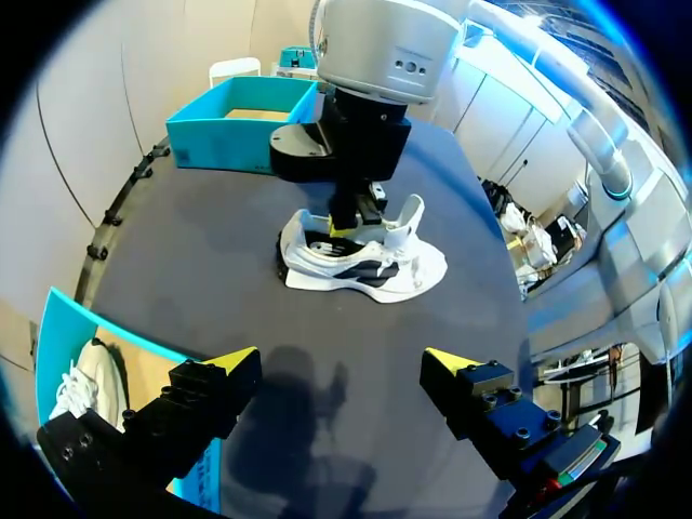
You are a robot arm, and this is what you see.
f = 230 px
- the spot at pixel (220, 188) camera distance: 42.6 centimetres
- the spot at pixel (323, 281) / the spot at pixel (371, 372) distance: 15.7 centimetres
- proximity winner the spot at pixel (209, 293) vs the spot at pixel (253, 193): the spot at pixel (209, 293)
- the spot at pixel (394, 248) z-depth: 29.7 centimetres
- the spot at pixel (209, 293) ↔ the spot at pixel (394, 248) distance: 29.0 centimetres
